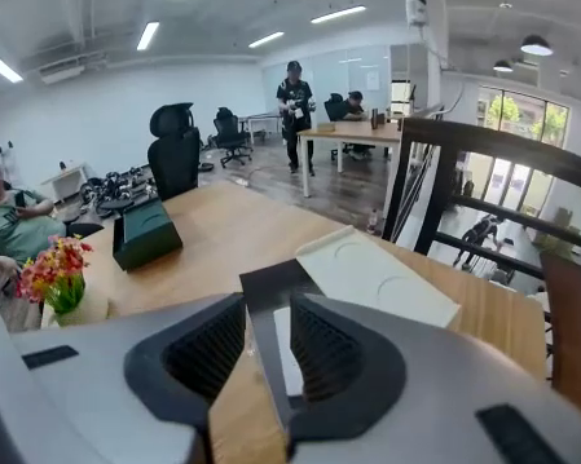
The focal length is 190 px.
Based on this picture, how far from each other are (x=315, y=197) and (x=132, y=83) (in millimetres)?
5291

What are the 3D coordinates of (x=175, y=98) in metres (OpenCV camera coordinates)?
(-3.103, -3.583, 3.967)

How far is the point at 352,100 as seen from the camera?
264.7 cm

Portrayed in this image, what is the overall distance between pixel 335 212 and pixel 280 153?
2.607m

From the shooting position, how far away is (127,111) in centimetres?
325.1

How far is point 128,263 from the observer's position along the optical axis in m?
0.406

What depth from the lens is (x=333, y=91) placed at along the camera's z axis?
14.173 feet

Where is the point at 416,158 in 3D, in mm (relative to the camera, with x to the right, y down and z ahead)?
(605, -328, 813)

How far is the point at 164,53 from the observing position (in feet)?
9.982

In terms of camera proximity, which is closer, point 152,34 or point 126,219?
point 126,219

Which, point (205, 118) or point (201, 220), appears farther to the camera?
point (205, 118)

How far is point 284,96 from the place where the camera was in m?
2.132

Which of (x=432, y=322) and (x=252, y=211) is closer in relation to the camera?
(x=432, y=322)

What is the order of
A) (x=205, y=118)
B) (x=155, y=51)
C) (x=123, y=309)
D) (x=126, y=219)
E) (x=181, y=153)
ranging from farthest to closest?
(x=205, y=118), (x=155, y=51), (x=181, y=153), (x=126, y=219), (x=123, y=309)

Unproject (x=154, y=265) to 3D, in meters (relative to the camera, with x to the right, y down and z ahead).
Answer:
(-0.347, 0.098, 0.436)

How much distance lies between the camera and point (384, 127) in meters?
1.807

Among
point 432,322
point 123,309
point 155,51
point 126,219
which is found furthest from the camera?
point 155,51

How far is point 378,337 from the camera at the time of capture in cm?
7.3

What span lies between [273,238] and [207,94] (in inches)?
241.06

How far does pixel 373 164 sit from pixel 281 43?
479.2 cm

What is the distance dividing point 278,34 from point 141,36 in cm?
332.9

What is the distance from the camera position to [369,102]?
158.32 inches

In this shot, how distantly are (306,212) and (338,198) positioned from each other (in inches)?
66.72
